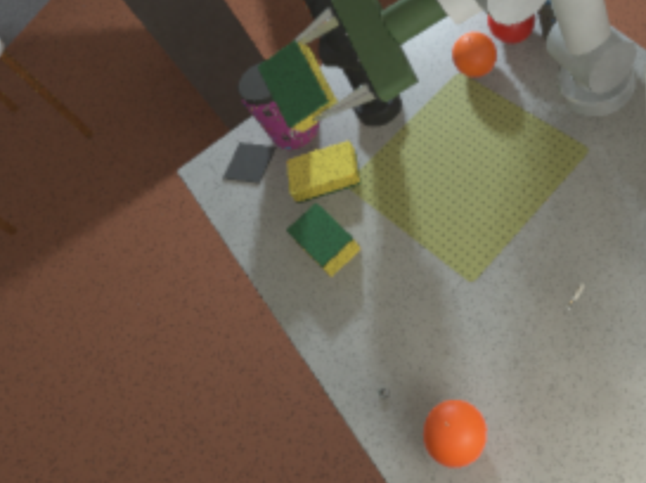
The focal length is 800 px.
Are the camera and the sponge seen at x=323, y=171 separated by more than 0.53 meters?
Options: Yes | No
Yes
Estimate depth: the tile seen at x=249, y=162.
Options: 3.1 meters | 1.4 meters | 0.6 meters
1.4 meters
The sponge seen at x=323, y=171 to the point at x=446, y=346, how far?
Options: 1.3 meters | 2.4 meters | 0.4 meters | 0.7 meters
0.4 meters
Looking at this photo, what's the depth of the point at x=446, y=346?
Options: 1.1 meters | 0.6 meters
1.1 meters
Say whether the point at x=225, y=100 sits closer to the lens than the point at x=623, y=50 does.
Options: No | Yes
No
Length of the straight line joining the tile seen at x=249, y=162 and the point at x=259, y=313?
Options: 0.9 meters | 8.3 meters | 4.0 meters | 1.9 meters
0.9 meters
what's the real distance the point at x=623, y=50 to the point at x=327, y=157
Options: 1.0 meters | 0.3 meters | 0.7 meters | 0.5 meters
0.5 meters
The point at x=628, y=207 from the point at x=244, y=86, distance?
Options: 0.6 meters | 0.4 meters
0.6 meters
